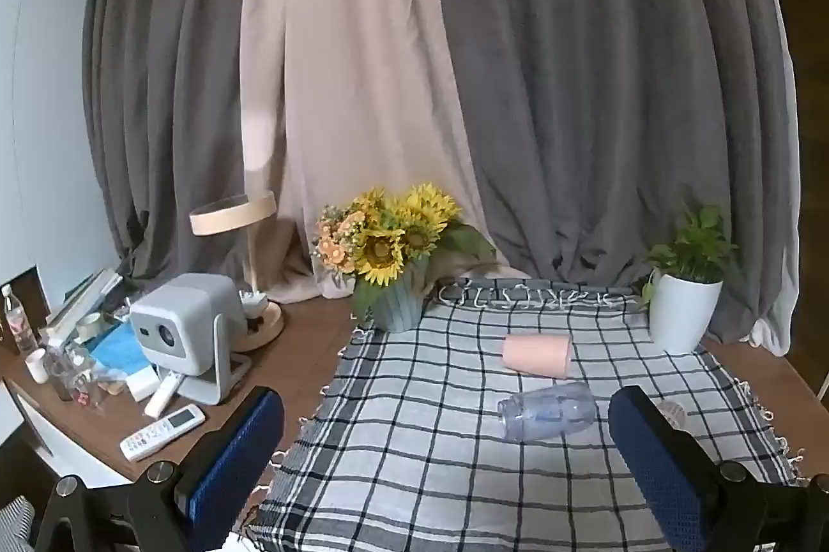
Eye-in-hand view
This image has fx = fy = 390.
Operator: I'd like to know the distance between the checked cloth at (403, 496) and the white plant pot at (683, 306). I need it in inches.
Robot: 21.3in
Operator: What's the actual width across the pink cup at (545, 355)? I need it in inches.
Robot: 2.5in
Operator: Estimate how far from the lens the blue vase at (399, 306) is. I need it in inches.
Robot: 28.8in
